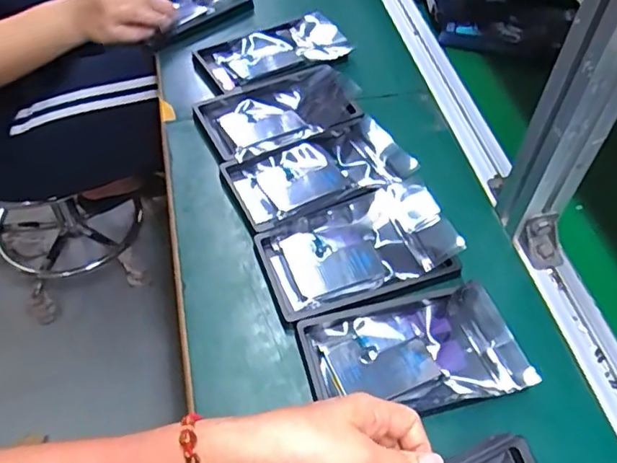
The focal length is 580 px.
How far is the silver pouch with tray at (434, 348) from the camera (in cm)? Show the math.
Edges: (309, 381), (513, 335)
Actual size ~ 15.9 cm
Apparent size = sqrt((513 - 309)**2 + (381 - 335)**2) = 209 px
Distance = focal length * actual size / apparent size = 580 * 15.9 / 209 = 44.1 cm
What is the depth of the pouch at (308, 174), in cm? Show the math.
Edges: (235, 200), (395, 141)
Actual size ~ 16.3 cm
Apparent size = sqrt((395 - 235)**2 + (200 - 141)**2) = 171 px
Distance = focal length * actual size / apparent size = 580 * 16.3 / 171 = 55.3 cm
